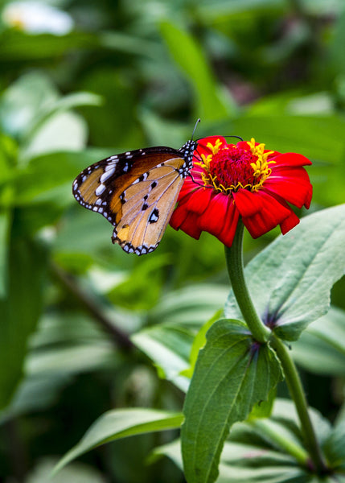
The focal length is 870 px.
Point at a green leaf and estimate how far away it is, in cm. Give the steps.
Position in the image: (223, 394)
Endpoints: (189, 482), (247, 328)
Apparent size = sqrt((247 - 189)^2 + (482 - 328)^2) = 165 px
Physical size: about 6.8 cm
Distance from the camera = focal length * physical size / apparent size = 870 * 6.8 / 165 = 35.9 cm
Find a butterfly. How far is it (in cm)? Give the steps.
Position in the image: (137, 191)
Endpoints: (103, 216), (196, 145)
Apparent size = sqrt((196 - 103)^2 + (216 - 145)^2) = 117 px
Physical size: about 4.9 cm
Distance from the camera = focal length * physical size / apparent size = 870 * 4.9 / 117 = 36.4 cm
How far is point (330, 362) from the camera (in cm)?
54.5
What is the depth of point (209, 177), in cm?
35.7
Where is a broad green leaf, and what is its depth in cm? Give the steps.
Position in the image: (122, 429)
Endpoints: (55, 469), (178, 413)
Apparent size = sqrt((178 - 55)^2 + (469 - 413)^2) = 135 px
Physical size: about 6.5 cm
Distance from the camera = focal length * physical size / apparent size = 870 * 6.5 / 135 = 41.9 cm
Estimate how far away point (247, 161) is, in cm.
35.2
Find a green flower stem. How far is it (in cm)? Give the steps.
Position in the image: (273, 341)
Endpoints: (240, 220), (324, 472)
Apparent size = sqrt((324 - 240)^2 + (472 - 220)^2) = 266 px
Physical size: about 11.0 cm
Distance from the camera = focal length * physical size / apparent size = 870 * 11.0 / 266 = 36.0 cm
